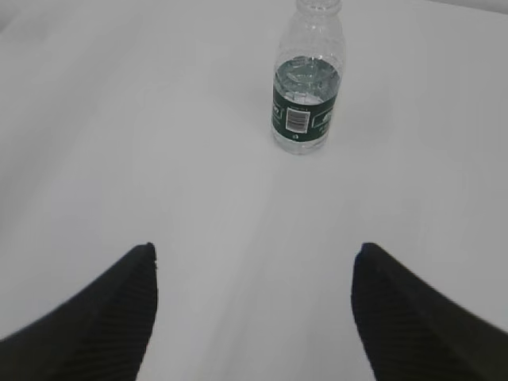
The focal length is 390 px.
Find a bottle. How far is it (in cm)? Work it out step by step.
Location: (311, 55)
Opposite edges: (276, 69), (340, 81)
Size in the image = sqrt((340 - 276)^2 + (81 - 69)^2) = 65 px
True size ≈ 5.6 cm
Distance = focal length * true size / size in the image = 390 * 5.6 / 65 = 33.6 cm
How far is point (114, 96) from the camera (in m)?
0.453
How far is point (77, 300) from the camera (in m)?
0.085
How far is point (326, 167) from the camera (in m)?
0.400
